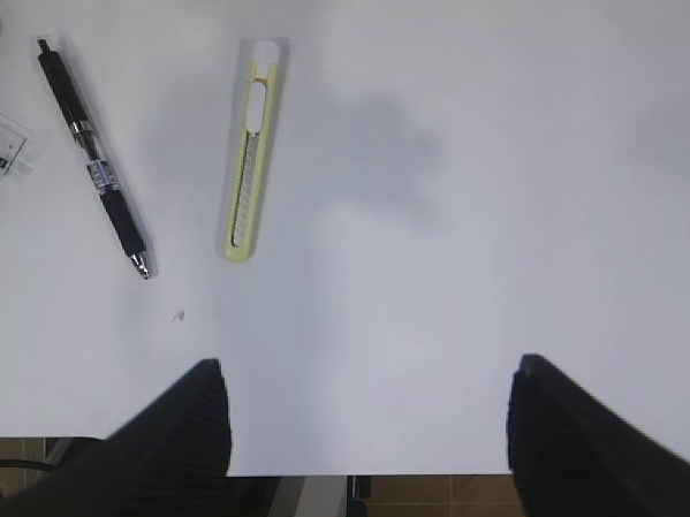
Query: Along the approach direction, how far must the gripper still advance to reach the pen @ <58, 75>? (Unit: cm)
Result: 23.6 cm
Query: Tell me how to nudge the arm so it's aiming right at the slim yellow-green plastic utility knife @ <257, 126>. (Unit: cm)
Result: 5.7 cm left, 0.7 cm up
Query: Range to the slim yellow-green plastic utility knife @ <257, 126>? (Unit: cm)
Result: 32.0 cm
Query: Where is the pen @ <58, 75> left-right relative to the gripper fingers, and how far? (Unit: cm)
Result: 16.7 cm left
Query: Wrist camera view: which way, up or down, to aim the gripper at the pen @ <58, 75>?
Result: Up
